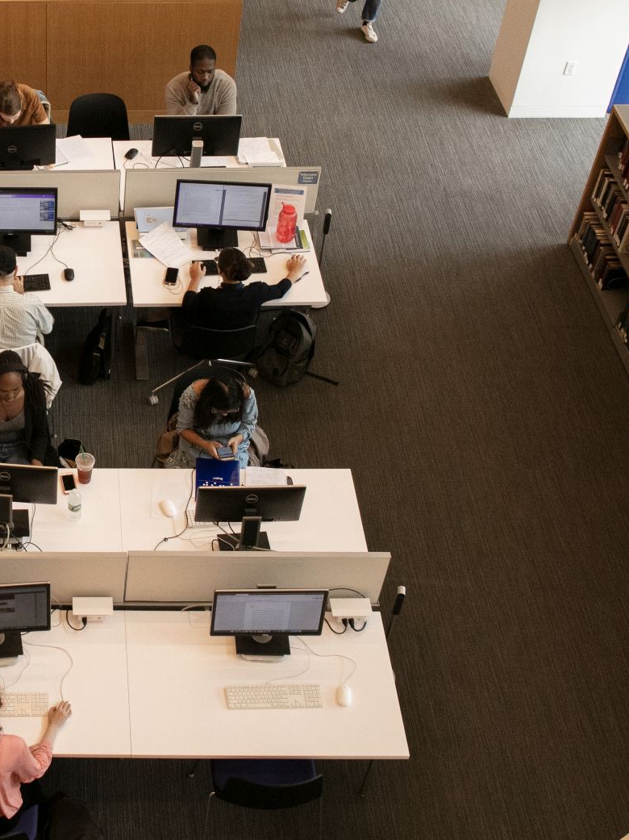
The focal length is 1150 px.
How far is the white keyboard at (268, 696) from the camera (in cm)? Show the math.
Edges: (225, 696), (322, 696)
True span: about 35.2 cm
Span in the image = 322 - 225 = 97 px
Distance = focal length * true span / span in the image = 1150 * 35.2 / 97 = 417.3 cm
